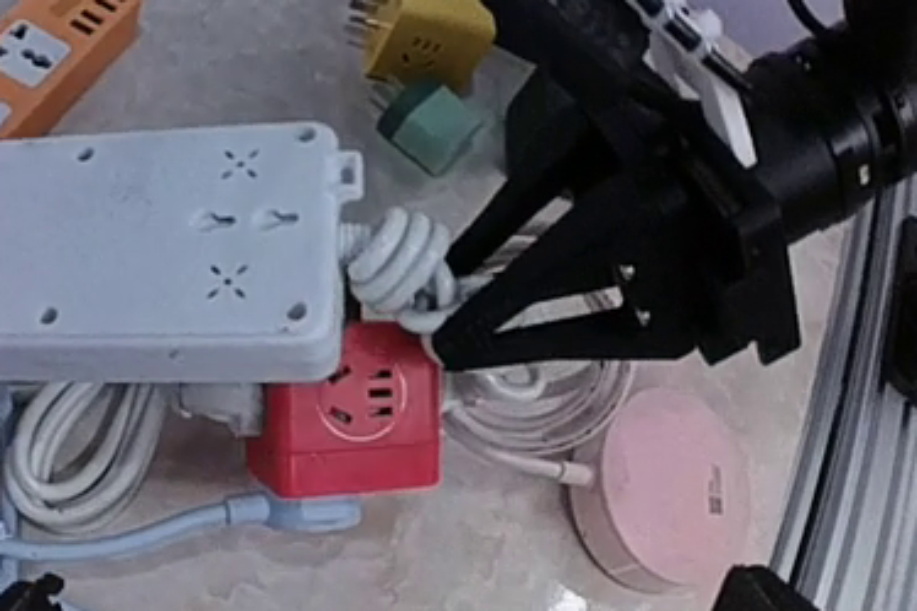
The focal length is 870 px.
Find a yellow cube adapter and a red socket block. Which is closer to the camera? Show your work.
Yellow cube adapter: at (420, 25), depth: about 48.4 cm
Red socket block: at (356, 430), depth: about 26.5 cm
Compare the depths: 26.5 < 48.4
Closer: red socket block
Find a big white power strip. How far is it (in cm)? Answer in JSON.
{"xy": [155, 256], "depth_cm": 24.3}
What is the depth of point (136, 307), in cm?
23.3
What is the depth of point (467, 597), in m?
0.351
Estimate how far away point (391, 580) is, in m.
0.344
